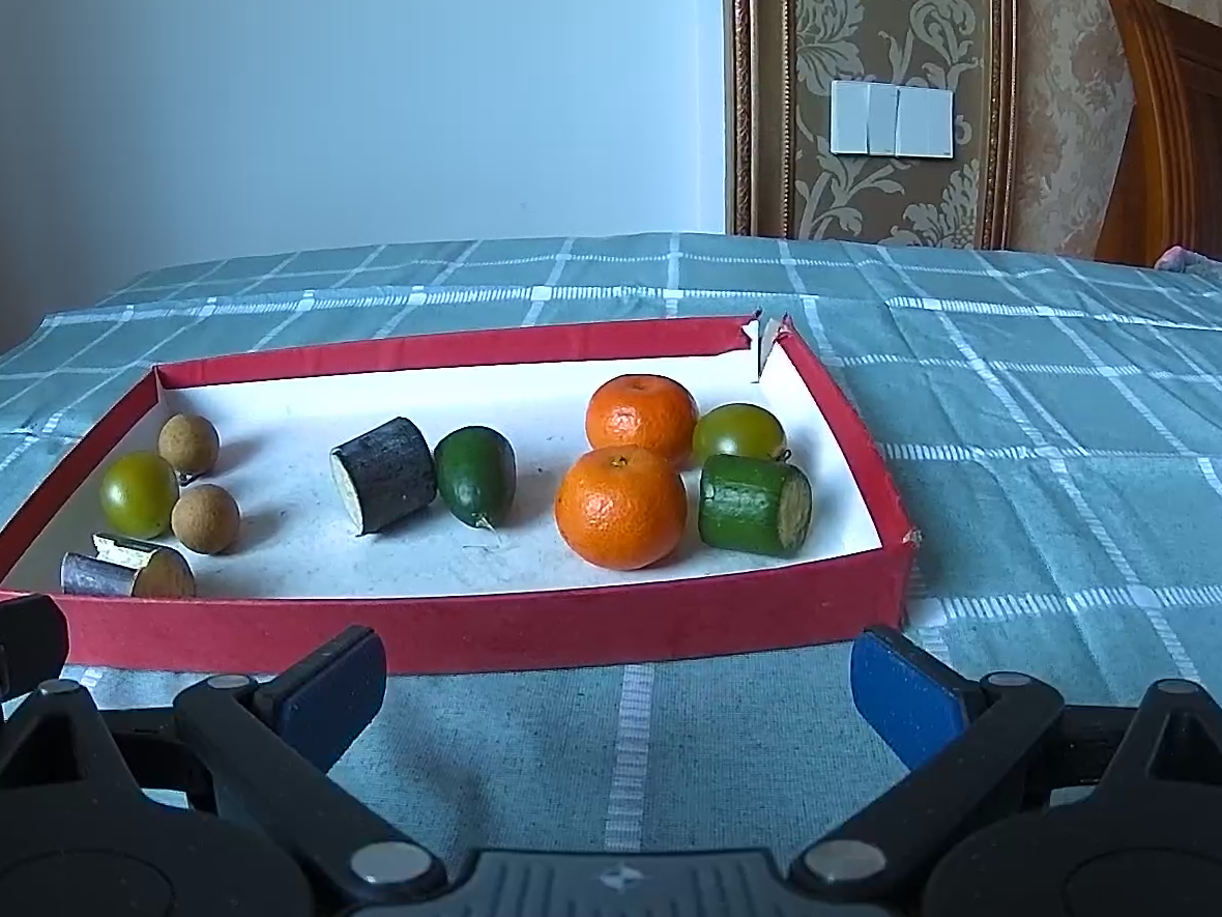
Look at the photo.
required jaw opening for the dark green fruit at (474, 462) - 2.8 cm
